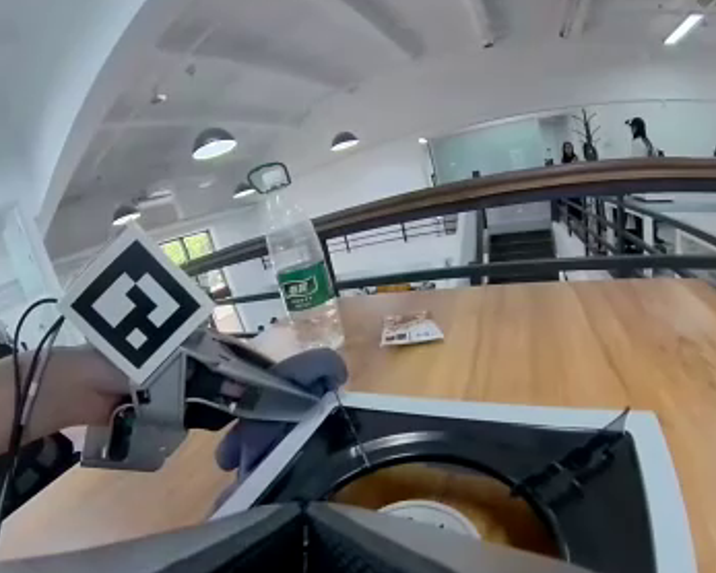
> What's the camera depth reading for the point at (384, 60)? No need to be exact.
4.5 m
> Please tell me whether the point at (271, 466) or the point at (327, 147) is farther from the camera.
The point at (327, 147)
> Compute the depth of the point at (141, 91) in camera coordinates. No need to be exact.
2.8 m
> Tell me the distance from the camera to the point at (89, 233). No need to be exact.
3.9 m
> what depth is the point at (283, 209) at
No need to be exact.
0.5 m
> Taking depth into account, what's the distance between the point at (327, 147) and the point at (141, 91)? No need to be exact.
3.5 m
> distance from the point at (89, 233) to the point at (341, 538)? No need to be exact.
5.8 m
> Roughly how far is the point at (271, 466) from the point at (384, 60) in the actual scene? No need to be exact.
5.6 m
